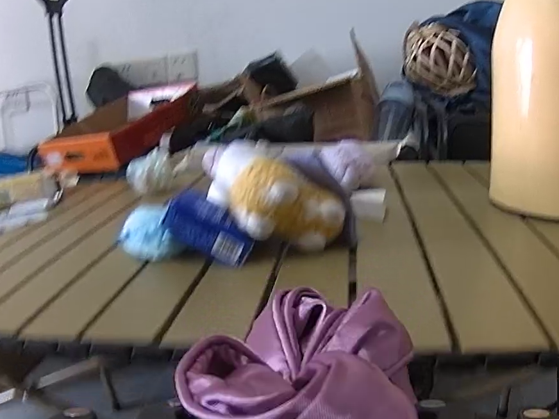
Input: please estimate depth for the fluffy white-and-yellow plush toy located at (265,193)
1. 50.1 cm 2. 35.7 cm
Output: 2
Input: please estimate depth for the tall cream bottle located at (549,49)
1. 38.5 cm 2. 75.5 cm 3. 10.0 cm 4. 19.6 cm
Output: 1
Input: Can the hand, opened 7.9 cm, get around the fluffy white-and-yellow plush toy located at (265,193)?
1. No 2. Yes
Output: 2
